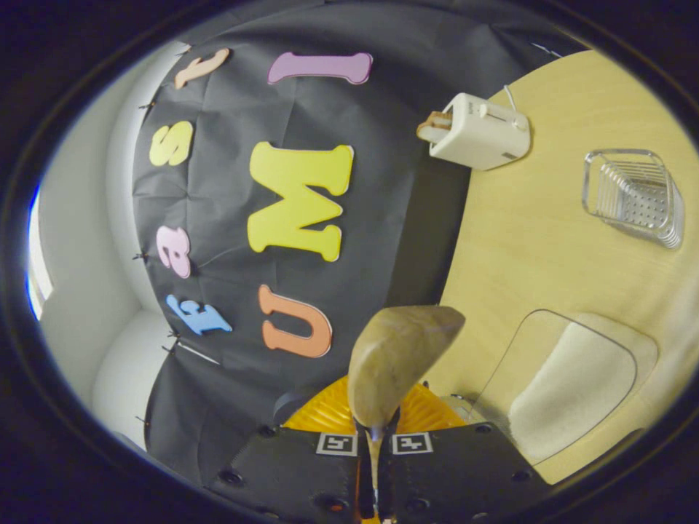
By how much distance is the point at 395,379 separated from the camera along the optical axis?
0.080 meters

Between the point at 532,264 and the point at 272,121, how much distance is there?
2.387 ft

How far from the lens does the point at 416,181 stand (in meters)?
0.587

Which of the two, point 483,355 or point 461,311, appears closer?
point 483,355

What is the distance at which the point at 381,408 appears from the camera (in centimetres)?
8.1

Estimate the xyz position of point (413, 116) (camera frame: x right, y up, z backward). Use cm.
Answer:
(15.7, 44.5, -50.9)

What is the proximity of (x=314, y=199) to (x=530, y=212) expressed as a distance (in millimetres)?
523

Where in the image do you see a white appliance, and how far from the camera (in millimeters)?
[478,131], 326 millimeters

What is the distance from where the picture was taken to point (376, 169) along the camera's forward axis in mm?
582

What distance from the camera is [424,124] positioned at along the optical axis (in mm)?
428

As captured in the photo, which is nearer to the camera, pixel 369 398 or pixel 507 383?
pixel 369 398

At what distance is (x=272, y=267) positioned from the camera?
0.762m

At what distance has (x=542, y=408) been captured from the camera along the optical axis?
204mm

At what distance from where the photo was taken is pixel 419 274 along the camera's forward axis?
0.702 m

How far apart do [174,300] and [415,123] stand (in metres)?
1.233

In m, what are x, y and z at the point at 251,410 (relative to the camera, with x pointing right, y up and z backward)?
(-0.463, -0.732, -0.809)

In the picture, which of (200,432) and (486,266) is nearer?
(486,266)

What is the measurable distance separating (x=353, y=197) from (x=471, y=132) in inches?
14.22

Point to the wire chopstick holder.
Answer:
(634, 193)

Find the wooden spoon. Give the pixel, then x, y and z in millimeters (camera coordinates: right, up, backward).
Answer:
(395, 360), at (17, -40, -79)
